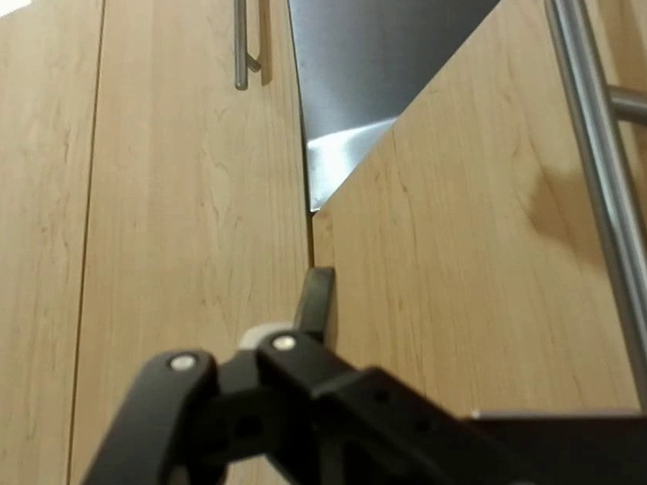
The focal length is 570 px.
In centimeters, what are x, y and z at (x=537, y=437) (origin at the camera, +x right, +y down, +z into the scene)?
(3.4, 3.1, 8.8)

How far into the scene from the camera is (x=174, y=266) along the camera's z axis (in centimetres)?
55.0

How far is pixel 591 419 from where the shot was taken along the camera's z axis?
0.092 meters

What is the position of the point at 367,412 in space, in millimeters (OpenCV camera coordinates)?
(7, 26, 87)

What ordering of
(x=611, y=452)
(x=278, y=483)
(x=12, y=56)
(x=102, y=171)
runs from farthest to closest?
(x=12, y=56) → (x=102, y=171) → (x=278, y=483) → (x=611, y=452)

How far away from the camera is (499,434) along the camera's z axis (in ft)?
0.301

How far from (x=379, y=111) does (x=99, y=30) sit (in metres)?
0.408

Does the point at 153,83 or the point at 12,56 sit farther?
the point at 12,56

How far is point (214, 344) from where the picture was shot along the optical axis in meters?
0.506

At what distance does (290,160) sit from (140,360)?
0.226 m

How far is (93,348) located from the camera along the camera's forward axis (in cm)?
56.9

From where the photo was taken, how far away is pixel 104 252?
598 millimetres

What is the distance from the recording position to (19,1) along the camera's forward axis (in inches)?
44.41

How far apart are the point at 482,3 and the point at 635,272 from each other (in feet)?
0.988

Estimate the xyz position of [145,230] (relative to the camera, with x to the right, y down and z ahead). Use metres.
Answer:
(-0.172, -0.012, 0.580)

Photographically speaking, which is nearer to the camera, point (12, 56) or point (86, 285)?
point (86, 285)

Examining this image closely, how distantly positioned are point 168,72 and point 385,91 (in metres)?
0.281

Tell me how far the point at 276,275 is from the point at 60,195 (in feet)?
0.985

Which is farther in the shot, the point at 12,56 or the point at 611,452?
the point at 12,56

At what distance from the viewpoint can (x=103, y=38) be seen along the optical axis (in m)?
0.693

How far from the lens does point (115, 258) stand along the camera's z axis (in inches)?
23.17

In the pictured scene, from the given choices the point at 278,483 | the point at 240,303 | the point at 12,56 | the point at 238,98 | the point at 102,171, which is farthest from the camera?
the point at 12,56

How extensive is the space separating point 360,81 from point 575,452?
1.313 feet
